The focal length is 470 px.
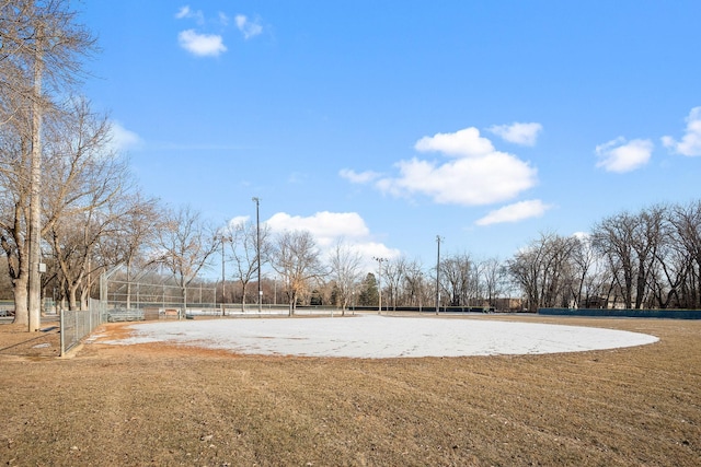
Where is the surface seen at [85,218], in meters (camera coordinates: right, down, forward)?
(-16.53, -0.96, 29.34)

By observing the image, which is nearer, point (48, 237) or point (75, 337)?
point (75, 337)

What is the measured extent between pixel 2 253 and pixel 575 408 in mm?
39575

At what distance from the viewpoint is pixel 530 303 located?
3086 inches

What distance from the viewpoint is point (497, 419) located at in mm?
5605

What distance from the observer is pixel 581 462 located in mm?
4258

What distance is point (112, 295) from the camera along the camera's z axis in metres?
33.5

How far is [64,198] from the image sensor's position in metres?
22.7

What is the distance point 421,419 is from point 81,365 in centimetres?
772

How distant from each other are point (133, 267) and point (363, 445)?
42.8 m

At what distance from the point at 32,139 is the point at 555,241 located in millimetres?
75448

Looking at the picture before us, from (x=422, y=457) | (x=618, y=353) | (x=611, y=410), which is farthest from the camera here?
(x=618, y=353)

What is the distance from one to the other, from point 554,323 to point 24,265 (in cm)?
3208

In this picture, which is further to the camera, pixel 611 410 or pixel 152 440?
pixel 611 410

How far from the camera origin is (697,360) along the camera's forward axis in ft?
36.7

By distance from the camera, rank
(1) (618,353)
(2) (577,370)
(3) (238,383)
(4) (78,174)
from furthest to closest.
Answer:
(4) (78,174)
(1) (618,353)
(2) (577,370)
(3) (238,383)

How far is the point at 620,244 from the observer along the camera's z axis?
2479 inches

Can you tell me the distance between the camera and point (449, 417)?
5.66 meters

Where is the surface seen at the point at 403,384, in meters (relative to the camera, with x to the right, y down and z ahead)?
(0.88, 2.49, 7.75)

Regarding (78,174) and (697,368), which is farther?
(78,174)

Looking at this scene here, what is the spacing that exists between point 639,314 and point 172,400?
54.2 metres

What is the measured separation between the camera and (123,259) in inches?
1501

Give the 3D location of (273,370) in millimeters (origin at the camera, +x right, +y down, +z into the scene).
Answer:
(-1513, 2683, 9203)
